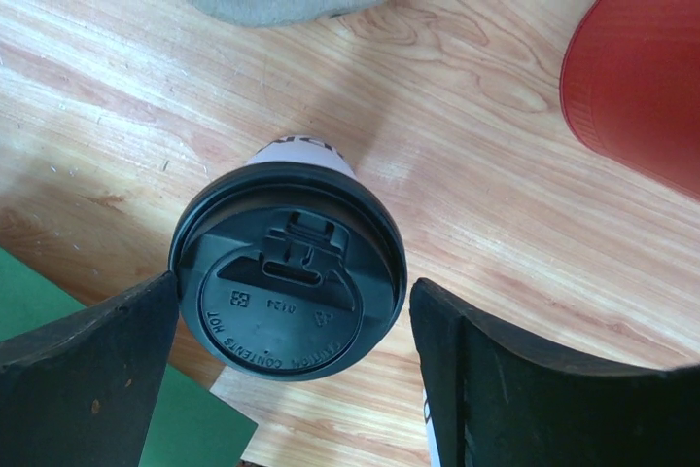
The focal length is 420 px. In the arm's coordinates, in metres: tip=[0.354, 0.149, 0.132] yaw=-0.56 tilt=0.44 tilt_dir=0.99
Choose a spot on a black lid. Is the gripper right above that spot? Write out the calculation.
Black lid: at (287, 262)
Where the gripper would land: (293, 281)
Gap right in the image: about -0.001 m
Gap up in the image: about 0.015 m
Image right, in the arm's axes = (cos(yaw), sin(yaw)) = (cos(-0.56), sin(-0.56)) = (0.847, -0.531)
Image up, in the arm's axes = (-sin(yaw), cos(yaw)) = (0.531, 0.847)
Move = gap right * image right + gap up * image up = -0.001 * (0.847, -0.531) + 0.015 * (0.531, 0.847) = (0.007, 0.013) m
Goal = tip + move = (0.354, 0.149) + (0.007, 0.013) = (0.361, 0.162) m
Distance to move = sqrt(0.007^2 + 0.013^2) = 0.015 m
Lined up (within 0.02 m)? 0.015 < 0.02, so yes
